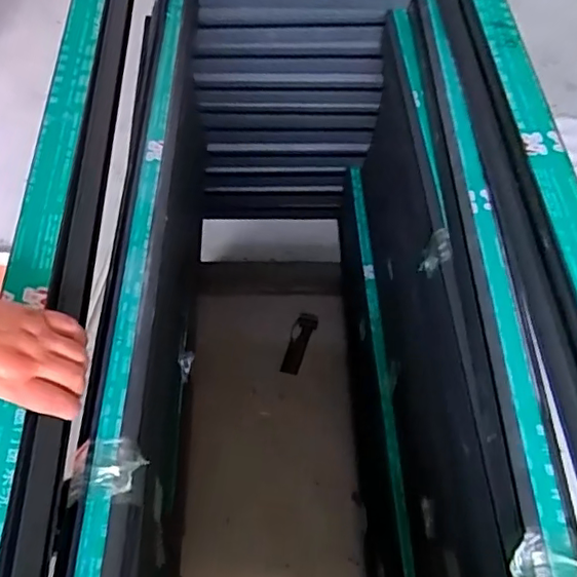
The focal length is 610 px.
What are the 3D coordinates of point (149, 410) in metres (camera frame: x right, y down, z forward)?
(-0.207, 0.180, 0.904)

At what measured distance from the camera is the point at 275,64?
108.3 centimetres

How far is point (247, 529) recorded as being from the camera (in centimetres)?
121.3

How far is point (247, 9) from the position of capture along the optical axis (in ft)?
3.183

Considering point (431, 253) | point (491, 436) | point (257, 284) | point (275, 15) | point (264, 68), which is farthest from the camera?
point (257, 284)

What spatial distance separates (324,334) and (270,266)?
0.204m

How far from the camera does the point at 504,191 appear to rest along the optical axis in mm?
734

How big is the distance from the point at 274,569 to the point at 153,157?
83.2 centimetres

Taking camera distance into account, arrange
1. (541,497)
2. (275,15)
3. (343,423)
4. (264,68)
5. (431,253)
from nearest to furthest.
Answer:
(541,497)
(431,253)
(275,15)
(264,68)
(343,423)

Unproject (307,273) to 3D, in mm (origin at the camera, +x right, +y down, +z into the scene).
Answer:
(44, -35, 1421)

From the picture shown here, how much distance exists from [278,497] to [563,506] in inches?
30.96

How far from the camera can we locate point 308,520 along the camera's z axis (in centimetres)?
122.5

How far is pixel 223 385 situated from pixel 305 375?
7.21 inches

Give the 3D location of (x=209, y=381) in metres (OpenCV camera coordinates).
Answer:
(-0.174, 0.205, 1.350)

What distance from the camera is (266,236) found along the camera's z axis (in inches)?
60.36

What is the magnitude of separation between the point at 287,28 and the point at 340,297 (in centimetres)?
62.0

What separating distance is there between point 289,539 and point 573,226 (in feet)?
2.811

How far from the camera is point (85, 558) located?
507 mm

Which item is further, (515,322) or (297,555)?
(297,555)

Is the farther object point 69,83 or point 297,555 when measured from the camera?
point 297,555

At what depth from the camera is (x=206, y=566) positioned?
3.836ft

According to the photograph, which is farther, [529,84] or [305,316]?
[305,316]

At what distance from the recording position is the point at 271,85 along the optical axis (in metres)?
1.131
